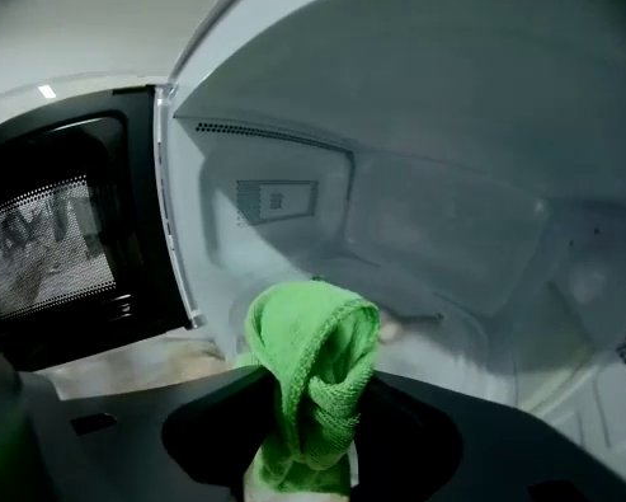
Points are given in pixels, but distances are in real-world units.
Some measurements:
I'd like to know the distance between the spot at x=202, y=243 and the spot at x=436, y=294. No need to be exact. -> 12 inches
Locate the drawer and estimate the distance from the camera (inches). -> drawer not visible
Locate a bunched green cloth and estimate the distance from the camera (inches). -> x=311, y=361, 3 inches
